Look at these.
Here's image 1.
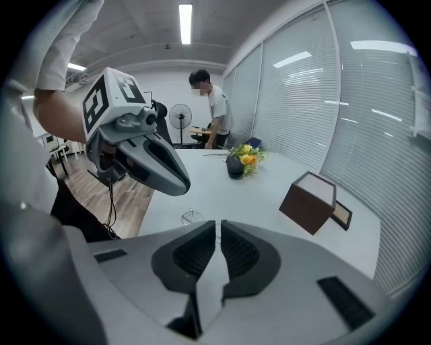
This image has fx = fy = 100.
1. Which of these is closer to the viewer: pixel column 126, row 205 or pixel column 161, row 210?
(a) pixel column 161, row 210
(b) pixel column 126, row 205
(a)
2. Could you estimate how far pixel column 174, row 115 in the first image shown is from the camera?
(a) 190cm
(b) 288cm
(b)
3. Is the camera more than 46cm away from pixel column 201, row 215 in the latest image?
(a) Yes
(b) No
(b)
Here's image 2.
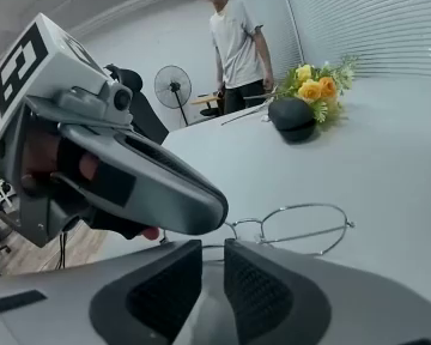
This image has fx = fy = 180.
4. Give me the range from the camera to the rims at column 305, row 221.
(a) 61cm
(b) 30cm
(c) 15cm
(c)
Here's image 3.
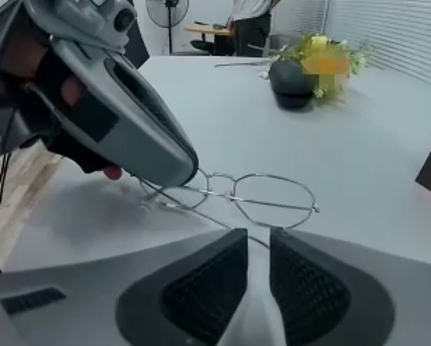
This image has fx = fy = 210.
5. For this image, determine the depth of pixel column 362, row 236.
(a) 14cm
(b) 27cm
(a)
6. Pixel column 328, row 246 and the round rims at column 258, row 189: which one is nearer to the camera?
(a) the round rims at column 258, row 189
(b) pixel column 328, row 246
(b)
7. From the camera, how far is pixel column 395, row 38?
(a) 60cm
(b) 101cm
(a)
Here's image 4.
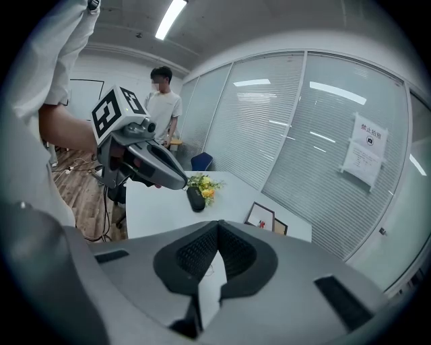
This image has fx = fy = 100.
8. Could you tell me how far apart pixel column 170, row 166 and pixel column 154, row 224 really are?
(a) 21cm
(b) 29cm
(b)
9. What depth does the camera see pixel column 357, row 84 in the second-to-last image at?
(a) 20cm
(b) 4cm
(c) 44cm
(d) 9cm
(c)
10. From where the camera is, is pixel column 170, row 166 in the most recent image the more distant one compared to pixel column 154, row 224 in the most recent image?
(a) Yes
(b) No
(b)
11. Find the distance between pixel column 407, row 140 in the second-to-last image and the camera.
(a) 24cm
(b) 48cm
(a)
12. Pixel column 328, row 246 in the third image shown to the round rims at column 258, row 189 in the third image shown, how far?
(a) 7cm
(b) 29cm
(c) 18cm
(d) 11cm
(d)
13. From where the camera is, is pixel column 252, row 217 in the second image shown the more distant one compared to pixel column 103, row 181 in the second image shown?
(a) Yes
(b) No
(a)
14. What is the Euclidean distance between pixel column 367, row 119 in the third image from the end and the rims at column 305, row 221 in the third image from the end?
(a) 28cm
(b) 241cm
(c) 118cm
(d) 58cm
(a)
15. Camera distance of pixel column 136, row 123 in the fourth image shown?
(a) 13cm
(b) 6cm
(a)
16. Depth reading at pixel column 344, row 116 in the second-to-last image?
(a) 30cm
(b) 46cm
(a)
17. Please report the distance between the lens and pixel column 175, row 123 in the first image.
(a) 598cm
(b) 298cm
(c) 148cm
(b)
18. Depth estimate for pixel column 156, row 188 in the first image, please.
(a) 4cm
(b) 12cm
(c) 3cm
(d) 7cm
(b)
